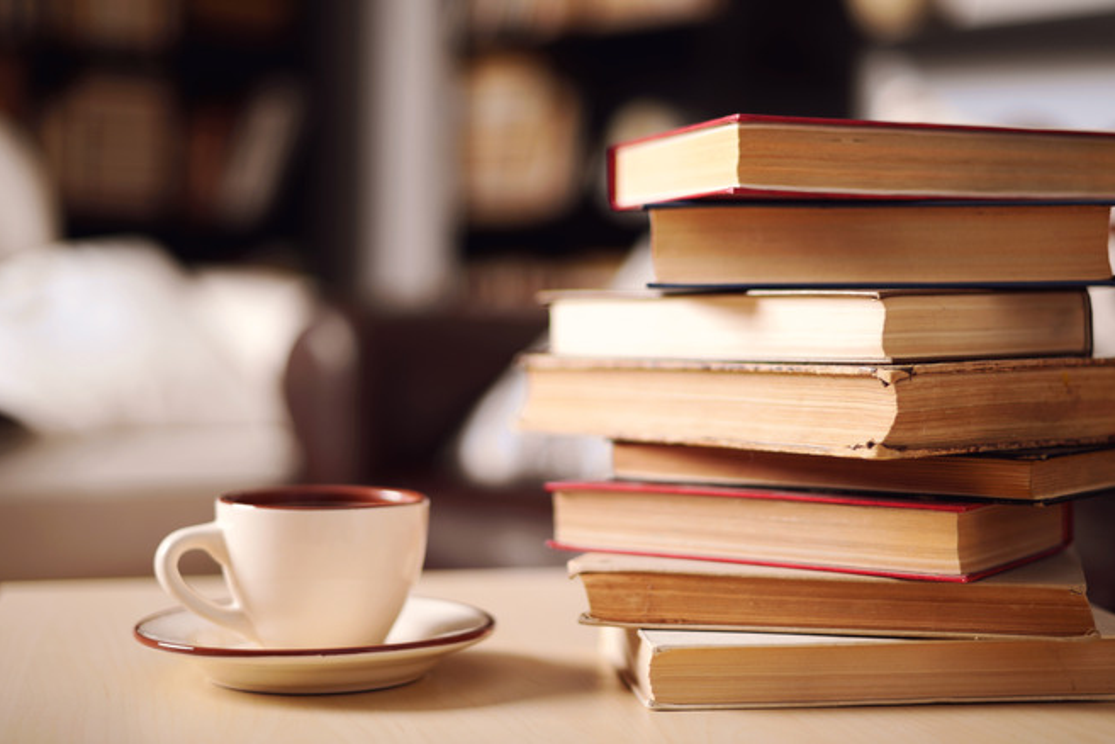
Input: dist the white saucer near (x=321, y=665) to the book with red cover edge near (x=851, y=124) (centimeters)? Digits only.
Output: 28.7
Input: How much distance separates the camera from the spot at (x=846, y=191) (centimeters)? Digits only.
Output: 79.9
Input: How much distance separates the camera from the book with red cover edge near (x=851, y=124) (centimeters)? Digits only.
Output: 79.8
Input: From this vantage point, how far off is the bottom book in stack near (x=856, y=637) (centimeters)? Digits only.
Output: 80.0
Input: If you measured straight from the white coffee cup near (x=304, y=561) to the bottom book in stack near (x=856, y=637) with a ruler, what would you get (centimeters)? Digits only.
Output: 21.3
